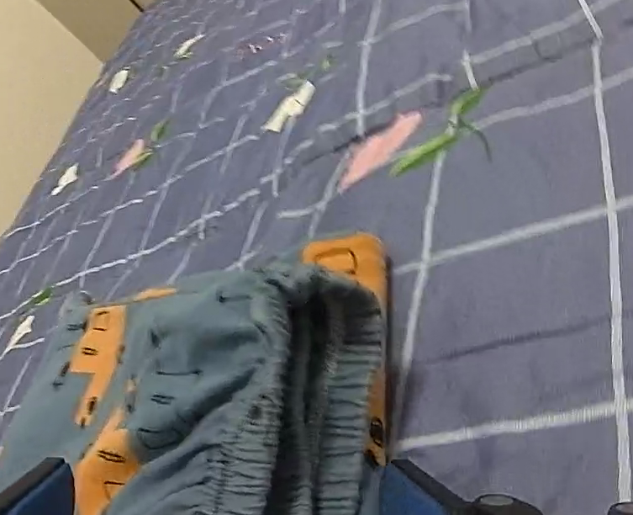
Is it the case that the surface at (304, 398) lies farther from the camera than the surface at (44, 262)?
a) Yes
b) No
b)
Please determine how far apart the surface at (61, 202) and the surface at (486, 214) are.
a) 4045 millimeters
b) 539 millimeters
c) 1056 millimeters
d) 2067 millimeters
b)
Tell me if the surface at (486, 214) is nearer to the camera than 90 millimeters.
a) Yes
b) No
b)
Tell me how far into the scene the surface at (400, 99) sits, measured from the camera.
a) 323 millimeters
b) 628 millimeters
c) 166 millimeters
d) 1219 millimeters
a)
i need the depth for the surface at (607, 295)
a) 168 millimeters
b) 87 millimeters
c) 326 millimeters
a)
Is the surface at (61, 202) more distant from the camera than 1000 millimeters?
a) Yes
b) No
b)
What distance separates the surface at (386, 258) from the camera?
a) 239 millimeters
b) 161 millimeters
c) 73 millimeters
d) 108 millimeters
a)
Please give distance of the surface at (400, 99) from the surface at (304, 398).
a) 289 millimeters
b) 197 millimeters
b)
